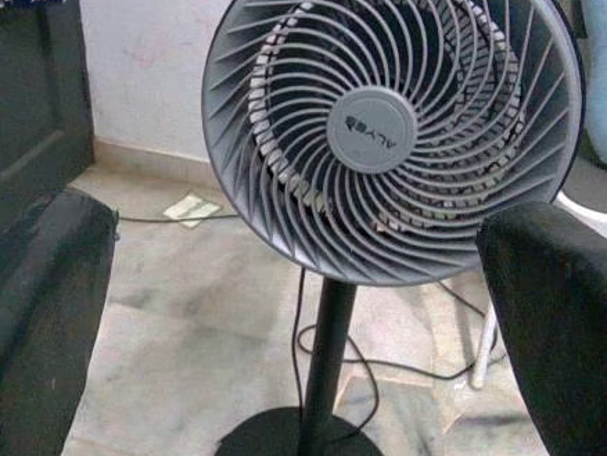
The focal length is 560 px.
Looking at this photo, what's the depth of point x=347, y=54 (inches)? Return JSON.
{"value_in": 14.3}
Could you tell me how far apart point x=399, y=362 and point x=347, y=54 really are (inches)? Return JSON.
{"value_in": 31.6}
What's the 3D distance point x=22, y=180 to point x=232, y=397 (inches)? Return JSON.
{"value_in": 26.4}
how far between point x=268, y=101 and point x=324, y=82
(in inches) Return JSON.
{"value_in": 1.7}
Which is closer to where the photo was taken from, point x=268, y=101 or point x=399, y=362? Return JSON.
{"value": "point x=268, y=101"}
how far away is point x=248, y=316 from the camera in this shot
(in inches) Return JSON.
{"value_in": 43.9}
